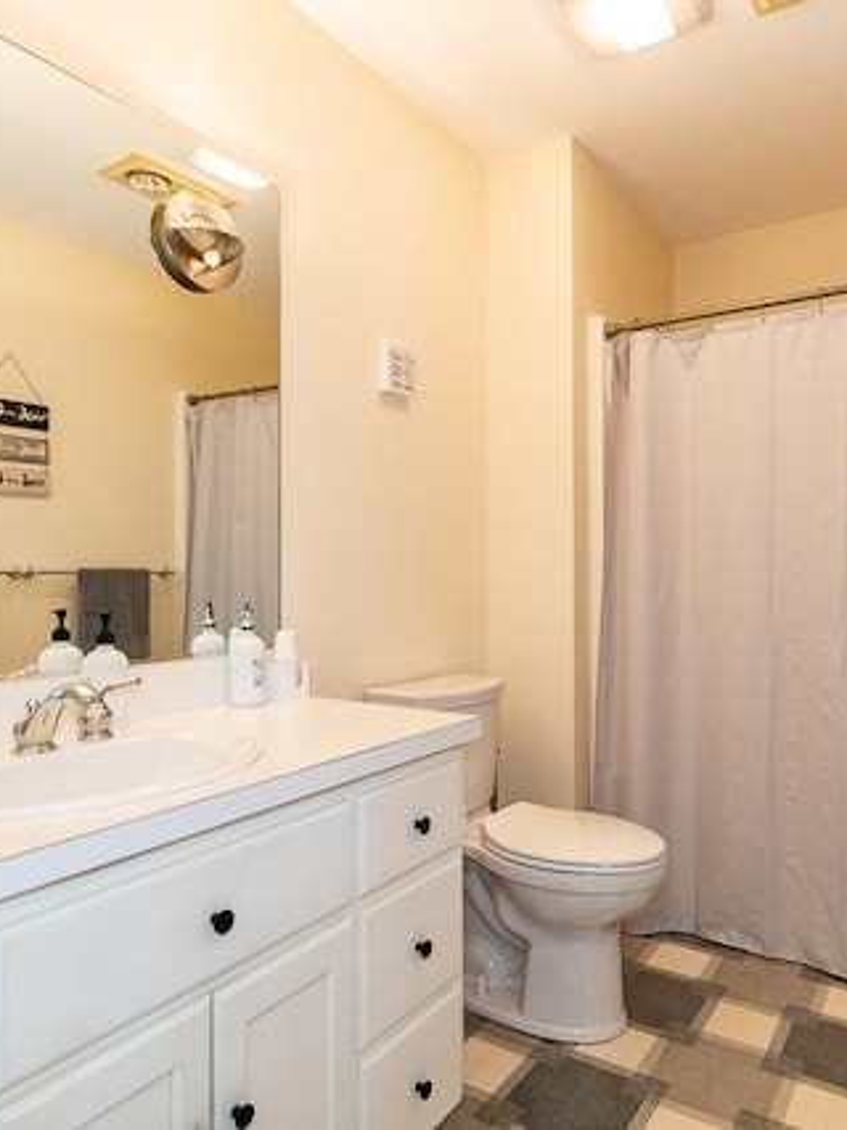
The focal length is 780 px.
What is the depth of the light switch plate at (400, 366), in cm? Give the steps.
Edges: (397, 342), (397, 396)
Actual size ≈ 14.3 cm
Size in the image = 396 - 342 = 54 px
Distance from the camera = focal length * actual size / size in the image = 780 * 14.3 / 54 = 206.6 cm
